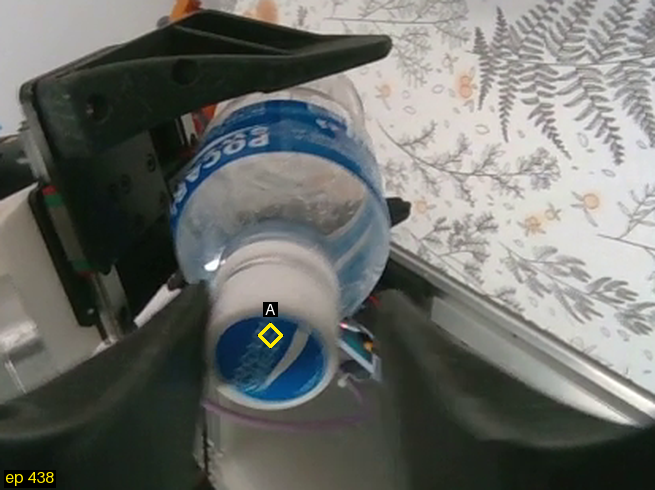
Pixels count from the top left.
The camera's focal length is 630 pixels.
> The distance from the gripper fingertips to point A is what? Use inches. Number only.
0.8
